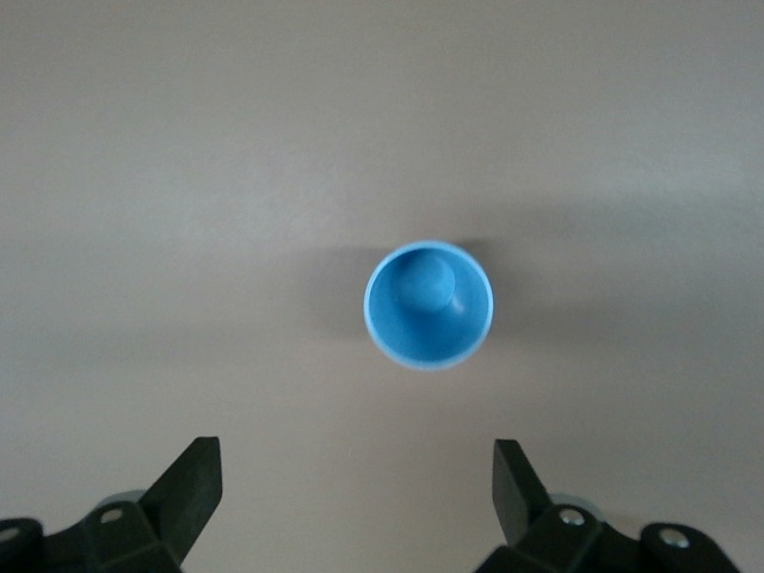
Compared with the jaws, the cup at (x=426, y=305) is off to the right.
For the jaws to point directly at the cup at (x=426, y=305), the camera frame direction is up.
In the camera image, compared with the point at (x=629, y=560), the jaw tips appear higher.
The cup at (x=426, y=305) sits 39.8 centimetres from the camera.
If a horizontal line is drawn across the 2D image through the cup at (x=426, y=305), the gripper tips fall below it.
